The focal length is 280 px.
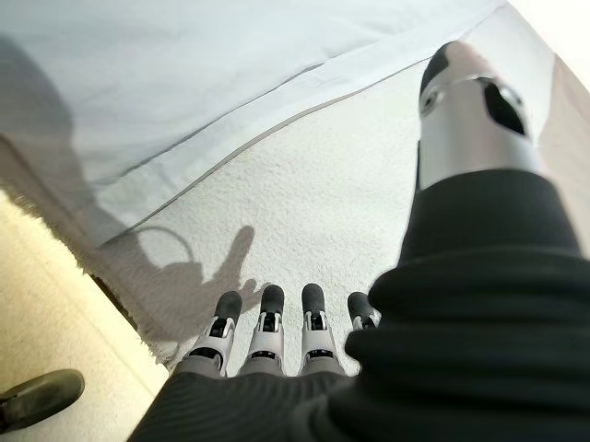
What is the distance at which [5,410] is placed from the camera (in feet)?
1.33

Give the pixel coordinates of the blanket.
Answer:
(313, 212)

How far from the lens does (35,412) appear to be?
0.42m

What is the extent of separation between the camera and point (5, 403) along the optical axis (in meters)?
0.41
